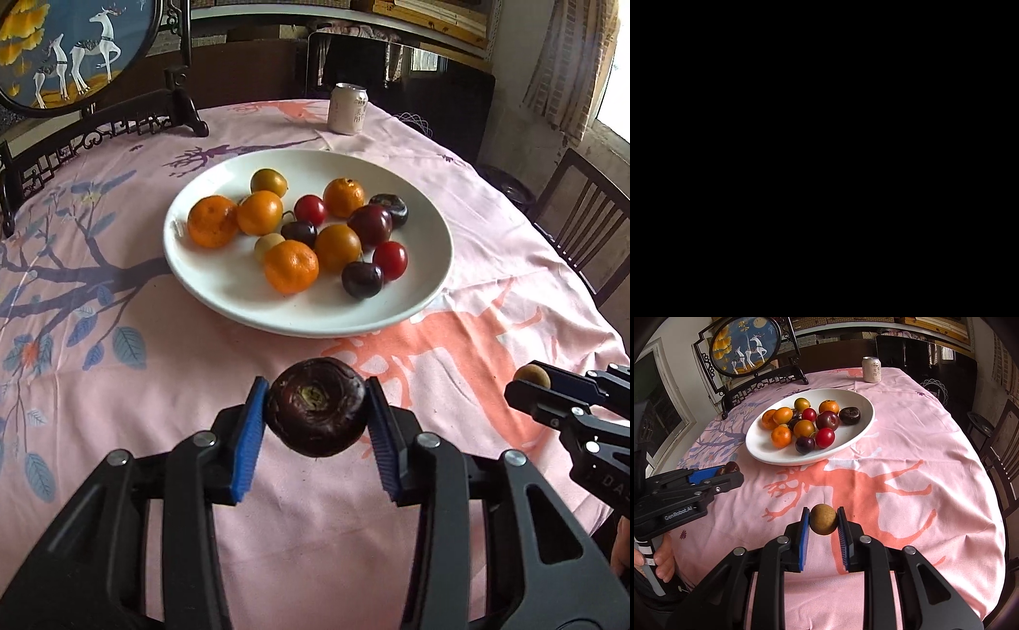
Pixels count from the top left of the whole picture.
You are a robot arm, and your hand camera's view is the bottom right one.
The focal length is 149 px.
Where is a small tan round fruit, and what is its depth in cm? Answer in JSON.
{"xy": [822, 519], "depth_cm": 10.6}
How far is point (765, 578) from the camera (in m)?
0.046
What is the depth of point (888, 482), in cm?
18.0
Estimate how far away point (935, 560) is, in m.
0.099
